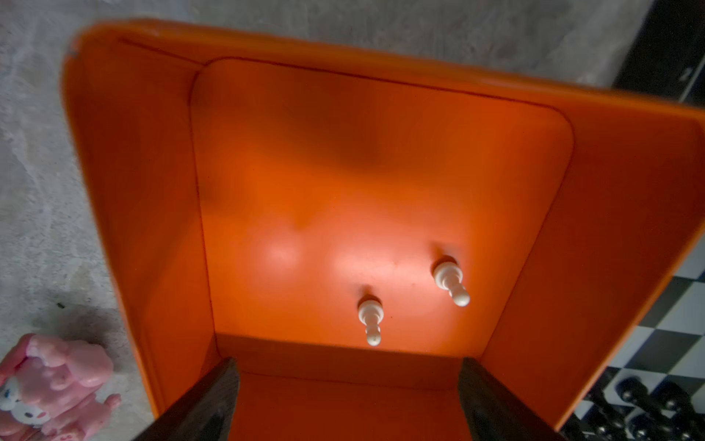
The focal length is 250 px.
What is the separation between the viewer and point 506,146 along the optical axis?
118mm

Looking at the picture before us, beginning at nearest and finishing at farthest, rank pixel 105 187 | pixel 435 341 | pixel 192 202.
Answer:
pixel 105 187 < pixel 192 202 < pixel 435 341

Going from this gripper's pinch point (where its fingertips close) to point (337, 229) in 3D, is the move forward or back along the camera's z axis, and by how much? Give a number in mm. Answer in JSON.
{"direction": "forward", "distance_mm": 42}

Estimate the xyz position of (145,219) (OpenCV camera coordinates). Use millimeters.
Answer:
(-74, -3, 91)

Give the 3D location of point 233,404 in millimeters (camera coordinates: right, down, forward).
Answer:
(-41, 60, 90)

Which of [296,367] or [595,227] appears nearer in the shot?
[595,227]

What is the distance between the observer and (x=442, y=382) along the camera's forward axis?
18.3 cm

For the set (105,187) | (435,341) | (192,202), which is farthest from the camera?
(435,341)

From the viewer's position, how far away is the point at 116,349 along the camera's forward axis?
0.575 ft

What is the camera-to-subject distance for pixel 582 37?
10.5cm

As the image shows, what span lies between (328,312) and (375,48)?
0.135 meters

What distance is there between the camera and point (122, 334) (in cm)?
17.0

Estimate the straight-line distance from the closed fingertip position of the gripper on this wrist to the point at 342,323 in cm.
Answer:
6.8

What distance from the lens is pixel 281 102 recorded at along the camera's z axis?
11.1cm

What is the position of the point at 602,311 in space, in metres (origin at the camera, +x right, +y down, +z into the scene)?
(0.102, 0.031, 0.099)

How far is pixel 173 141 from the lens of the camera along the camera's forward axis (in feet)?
0.336

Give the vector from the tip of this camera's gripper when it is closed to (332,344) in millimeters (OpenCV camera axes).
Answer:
(-10, 23, 75)

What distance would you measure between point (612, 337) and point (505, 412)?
0.210ft

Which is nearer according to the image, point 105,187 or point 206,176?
point 105,187

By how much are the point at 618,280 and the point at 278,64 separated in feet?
0.515

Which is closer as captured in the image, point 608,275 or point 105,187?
point 105,187

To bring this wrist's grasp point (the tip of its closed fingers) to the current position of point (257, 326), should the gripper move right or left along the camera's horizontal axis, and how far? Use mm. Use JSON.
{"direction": "left", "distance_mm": 58}

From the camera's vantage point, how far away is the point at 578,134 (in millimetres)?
113

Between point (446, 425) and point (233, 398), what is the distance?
0.501 ft

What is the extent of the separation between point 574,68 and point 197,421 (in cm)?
18.7

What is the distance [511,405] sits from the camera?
0.227 feet

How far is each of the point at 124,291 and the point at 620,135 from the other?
18.9 centimetres
